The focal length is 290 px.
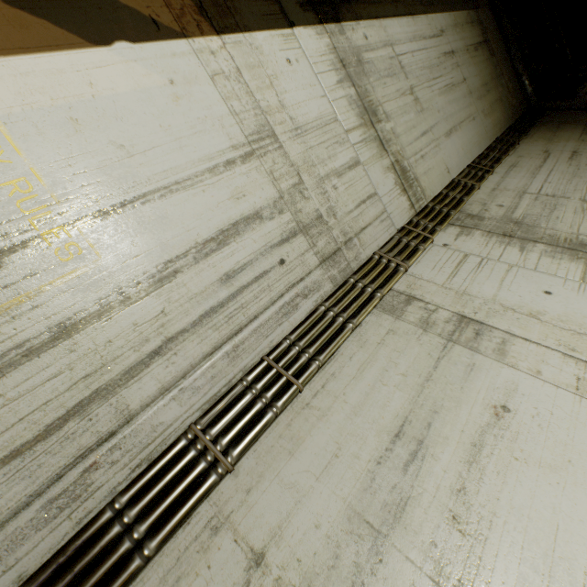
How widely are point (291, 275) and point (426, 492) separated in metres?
1.49

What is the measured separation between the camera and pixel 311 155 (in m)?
2.50

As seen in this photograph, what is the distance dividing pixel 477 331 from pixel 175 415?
198 cm

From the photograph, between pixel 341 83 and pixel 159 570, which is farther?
pixel 341 83

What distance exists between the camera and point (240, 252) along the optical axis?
1995 mm

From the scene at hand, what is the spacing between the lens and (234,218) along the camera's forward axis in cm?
201

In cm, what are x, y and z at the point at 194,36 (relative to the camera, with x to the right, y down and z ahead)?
(-69, -179, 204)

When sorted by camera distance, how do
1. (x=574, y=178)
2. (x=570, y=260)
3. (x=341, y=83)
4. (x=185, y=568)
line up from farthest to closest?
(x=574, y=178) → (x=341, y=83) → (x=570, y=260) → (x=185, y=568)

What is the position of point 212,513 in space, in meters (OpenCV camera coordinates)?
(-0.38, 1.02, 1.36)

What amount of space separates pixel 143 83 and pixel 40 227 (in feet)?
3.55

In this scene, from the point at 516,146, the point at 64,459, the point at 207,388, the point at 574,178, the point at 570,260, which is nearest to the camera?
the point at 64,459

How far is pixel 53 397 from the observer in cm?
136

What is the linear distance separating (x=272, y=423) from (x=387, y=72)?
3855mm

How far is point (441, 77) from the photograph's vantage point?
13.5 ft

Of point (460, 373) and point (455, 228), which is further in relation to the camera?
point (455, 228)

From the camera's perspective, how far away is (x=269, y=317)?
2043 millimetres

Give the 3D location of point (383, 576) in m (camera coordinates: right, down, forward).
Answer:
(0.35, 1.10, 1.14)

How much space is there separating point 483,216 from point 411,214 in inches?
29.2

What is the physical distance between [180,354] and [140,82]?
1667 mm

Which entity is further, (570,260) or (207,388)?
(570,260)

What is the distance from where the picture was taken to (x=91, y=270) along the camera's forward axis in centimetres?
151

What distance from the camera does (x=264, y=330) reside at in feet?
6.59

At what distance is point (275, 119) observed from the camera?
7.66 feet
